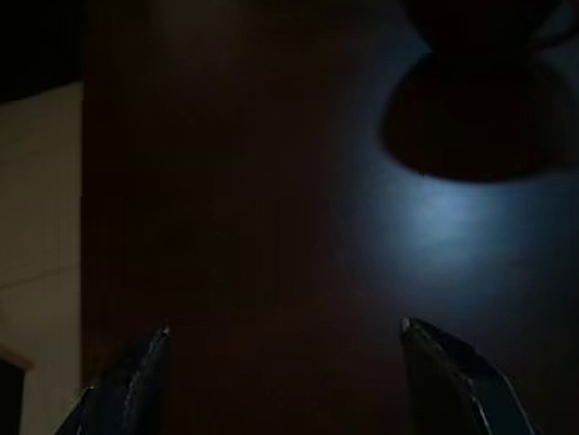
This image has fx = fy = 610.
### Depth of pixel (293, 258) from the viewer? Measure in m. Leave out the unit.
0.257

### How much extra distance from the camera does pixel (110, 207) have compared with pixel (258, 261)? Measure in m. Leave out the unit.
0.046

### Calculate the distance from pixel (477, 186) to pixel (335, 270). Measure in m. Leave out the unit.
0.075

### Q: distance between pixel (293, 258) and pixel (110, 207)? Measure in m. Leave out the unit.
0.107

### Is pixel (203, 108) nearer the camera than pixel (335, 270), or is it the reverse?
pixel (335, 270)

